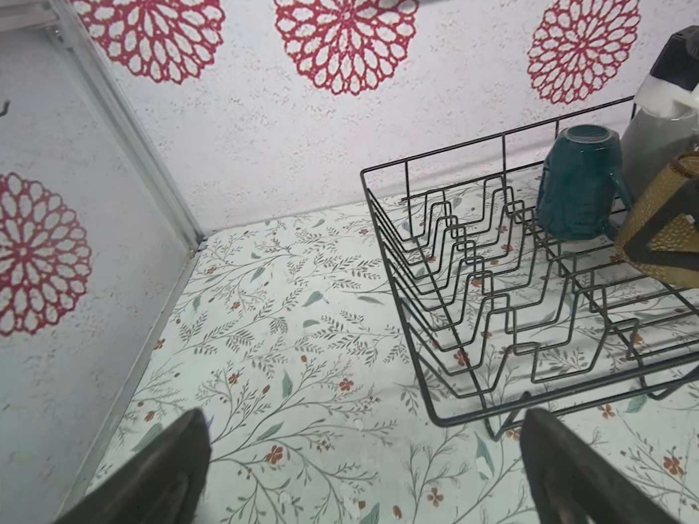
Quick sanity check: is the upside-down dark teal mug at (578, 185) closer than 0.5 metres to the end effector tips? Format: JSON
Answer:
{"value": true}
